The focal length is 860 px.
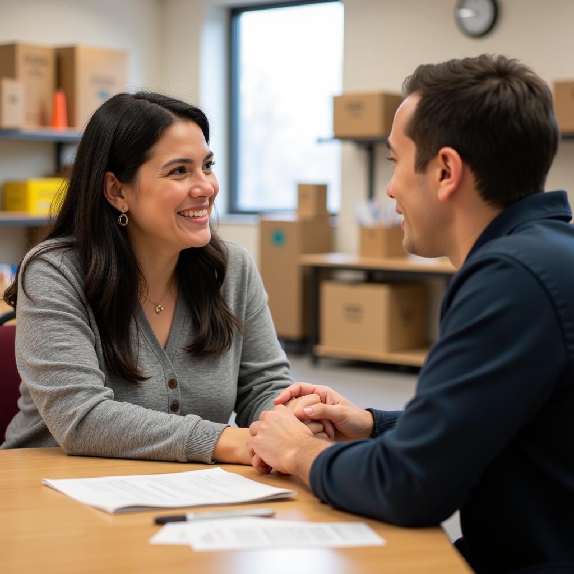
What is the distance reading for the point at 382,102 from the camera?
5359 millimetres

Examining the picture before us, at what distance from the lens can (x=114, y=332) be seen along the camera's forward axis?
5.57ft

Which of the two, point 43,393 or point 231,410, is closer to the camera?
point 43,393

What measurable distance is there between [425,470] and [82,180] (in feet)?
3.54

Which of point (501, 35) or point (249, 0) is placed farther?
point (249, 0)

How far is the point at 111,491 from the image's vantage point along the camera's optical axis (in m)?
1.24

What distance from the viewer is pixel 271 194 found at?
22.9 feet

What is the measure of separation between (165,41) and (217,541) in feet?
21.2

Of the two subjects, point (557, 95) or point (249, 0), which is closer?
point (557, 95)

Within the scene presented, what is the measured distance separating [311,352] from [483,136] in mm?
4594

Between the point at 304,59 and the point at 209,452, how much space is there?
18.4ft

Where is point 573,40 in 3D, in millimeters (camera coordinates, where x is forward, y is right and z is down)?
(5133, 1719, -1477)

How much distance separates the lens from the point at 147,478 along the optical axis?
1.34m

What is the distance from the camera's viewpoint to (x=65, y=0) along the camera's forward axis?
627cm

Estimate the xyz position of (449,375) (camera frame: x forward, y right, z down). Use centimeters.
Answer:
(102, 19, 11)

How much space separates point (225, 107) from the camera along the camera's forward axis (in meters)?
7.10

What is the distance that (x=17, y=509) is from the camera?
46.9 inches

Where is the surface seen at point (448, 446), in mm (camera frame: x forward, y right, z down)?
(1004, 189, 187)

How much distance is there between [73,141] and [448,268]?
2.84 metres

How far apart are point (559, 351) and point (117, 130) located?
1.10m

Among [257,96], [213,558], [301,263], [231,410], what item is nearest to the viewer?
[213,558]

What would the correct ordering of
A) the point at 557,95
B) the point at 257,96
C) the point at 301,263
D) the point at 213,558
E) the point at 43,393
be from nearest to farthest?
the point at 213,558
the point at 43,393
the point at 557,95
the point at 301,263
the point at 257,96

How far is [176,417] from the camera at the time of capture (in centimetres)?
152
